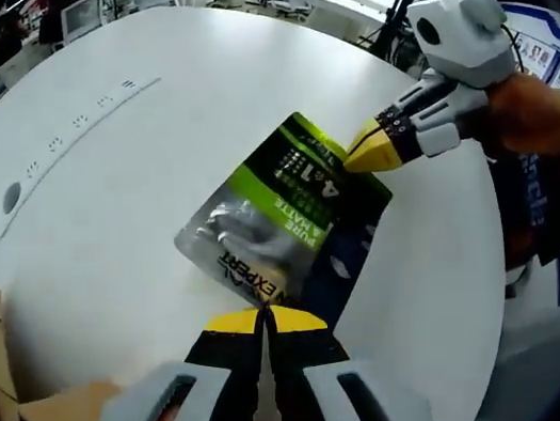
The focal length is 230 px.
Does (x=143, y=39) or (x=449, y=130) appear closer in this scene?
(x=449, y=130)

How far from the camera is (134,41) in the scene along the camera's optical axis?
0.984ft

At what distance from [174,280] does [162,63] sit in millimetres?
315

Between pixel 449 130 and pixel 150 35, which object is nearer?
pixel 449 130

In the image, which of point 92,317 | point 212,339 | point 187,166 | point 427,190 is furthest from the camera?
point 427,190

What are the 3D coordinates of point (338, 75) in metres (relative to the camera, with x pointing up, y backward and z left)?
(0.222, -0.317, -0.100)

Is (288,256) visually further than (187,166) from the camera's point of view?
No

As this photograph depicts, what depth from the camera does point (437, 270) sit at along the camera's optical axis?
6.98 inches

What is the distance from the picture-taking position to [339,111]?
0.846 ft

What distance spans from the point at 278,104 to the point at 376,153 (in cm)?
13.6

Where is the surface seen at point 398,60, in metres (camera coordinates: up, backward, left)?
(1.128, -1.261, -0.923)

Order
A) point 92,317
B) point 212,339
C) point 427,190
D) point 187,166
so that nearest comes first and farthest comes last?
point 212,339 → point 92,317 → point 187,166 → point 427,190

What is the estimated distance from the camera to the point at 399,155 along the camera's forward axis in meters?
0.15

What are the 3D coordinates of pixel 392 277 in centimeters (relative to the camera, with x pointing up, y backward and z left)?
(-5.5, -16.5, -9.3)

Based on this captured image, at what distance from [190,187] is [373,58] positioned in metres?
0.54

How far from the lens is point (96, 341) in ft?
0.32

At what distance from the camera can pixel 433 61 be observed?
4.75 inches

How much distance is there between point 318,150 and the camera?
17.8cm

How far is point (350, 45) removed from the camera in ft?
1.46

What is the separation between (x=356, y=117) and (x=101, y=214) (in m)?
0.30

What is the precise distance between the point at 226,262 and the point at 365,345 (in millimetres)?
117

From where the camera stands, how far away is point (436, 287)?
0.17 m

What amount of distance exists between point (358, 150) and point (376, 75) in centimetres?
32.2
